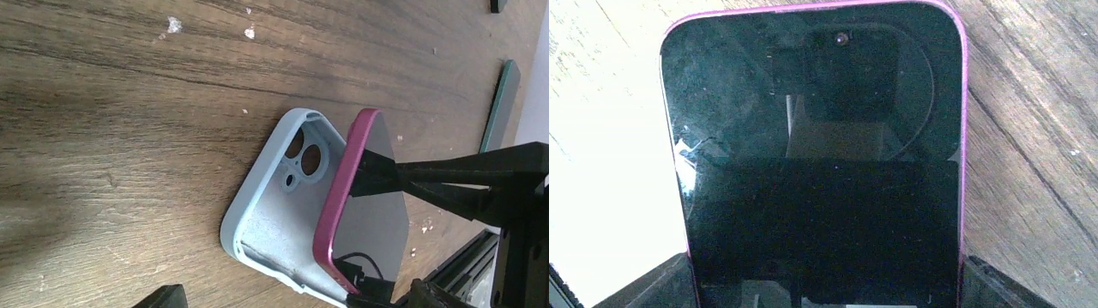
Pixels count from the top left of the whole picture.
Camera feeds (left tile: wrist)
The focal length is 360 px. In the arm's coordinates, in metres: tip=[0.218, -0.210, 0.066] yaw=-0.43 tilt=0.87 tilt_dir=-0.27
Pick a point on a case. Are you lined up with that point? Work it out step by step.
Case: pixel (283, 212)
Spot straight below the gripper: (174, 235)
Error right in the image ≈ 0.056 m
Error up in the image ≈ -0.009 m, ignoring height (the point only appears above the landing spot because of the viewpoint)
Image right, in the arm's axes = (cos(yaw), sin(yaw)) = (cos(-0.43), sin(-0.43)) = (0.909, -0.417)
Image up, in the arm's axes = (-sin(yaw), cos(yaw)) = (0.417, 0.909)
Move = error right × image right + error up × image up = 0.056 × (0.909, -0.417) + (-0.009) × (0.417, 0.909) = (0.047, -0.032) m
Goal = tip + move = (0.218, -0.210) + (0.047, -0.032) = (0.265, -0.242) m
Distance to move = √(0.047² + (-0.032)²) = 0.057 m
Lined up (within 0.02 m)? 0.057 ≥ 0.02, so no
